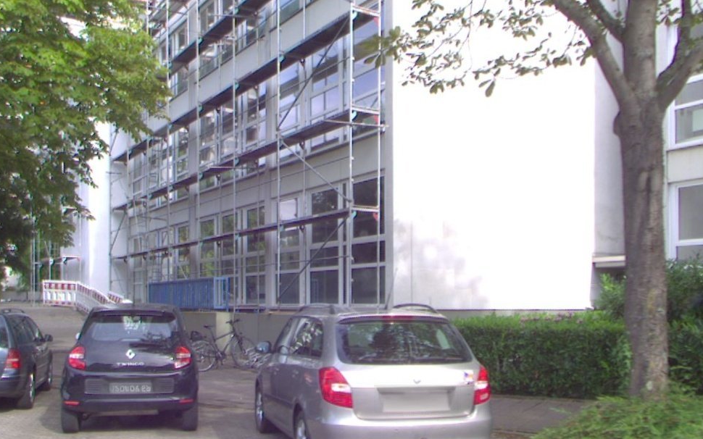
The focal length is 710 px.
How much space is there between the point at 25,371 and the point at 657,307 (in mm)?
8113

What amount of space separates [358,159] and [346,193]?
99 cm

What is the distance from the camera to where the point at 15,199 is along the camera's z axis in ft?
59.8

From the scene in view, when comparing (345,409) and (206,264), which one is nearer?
(345,409)

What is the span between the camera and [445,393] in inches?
229

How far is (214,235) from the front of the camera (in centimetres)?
2448

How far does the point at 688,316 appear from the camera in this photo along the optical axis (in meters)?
10.9

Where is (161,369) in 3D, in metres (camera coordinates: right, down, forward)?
(-2.28, 1.71, 8.25)

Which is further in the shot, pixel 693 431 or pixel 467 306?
pixel 467 306

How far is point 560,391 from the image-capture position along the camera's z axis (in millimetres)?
11034

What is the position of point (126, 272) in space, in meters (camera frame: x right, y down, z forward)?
(-9.72, 2.16, 30.07)

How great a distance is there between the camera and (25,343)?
9926 millimetres

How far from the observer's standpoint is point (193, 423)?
27.6ft

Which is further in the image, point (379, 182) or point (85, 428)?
point (379, 182)

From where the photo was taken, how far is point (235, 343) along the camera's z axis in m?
16.0

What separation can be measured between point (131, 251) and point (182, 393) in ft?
76.1

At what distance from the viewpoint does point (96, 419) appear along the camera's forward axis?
9.16m

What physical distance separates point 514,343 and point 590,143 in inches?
309

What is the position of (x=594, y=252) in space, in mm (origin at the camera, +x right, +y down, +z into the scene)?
(6223, 846, 18780)

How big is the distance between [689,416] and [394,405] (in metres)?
2.54

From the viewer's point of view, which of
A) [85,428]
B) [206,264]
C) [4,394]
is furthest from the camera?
[206,264]

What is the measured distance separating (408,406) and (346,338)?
0.73 m

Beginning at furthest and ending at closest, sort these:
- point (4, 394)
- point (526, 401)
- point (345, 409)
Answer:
1. point (526, 401)
2. point (4, 394)
3. point (345, 409)
